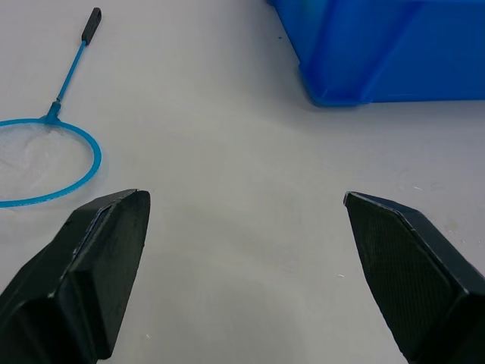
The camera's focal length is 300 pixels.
So which is further, point <274, 84> or point <403, 329>?
Point <274, 84>.
need distance point <88, 316> to point <274, 84>
199 millimetres.
How far is it from point <404, 279> over to point <449, 279>?
11 millimetres.
If you measured from the camera, would point <403, 333> or point <37, 156> be closer?
Point <403, 333>.
How much distance separates the camera from point <88, 316>?
61 millimetres.
what is distance between point <37, 156> and point <403, 329>
174 millimetres.
What's the camera depth reading for point <404, 279>?
67 millimetres.
What is the depth value of point <449, 279>?
57 millimetres.
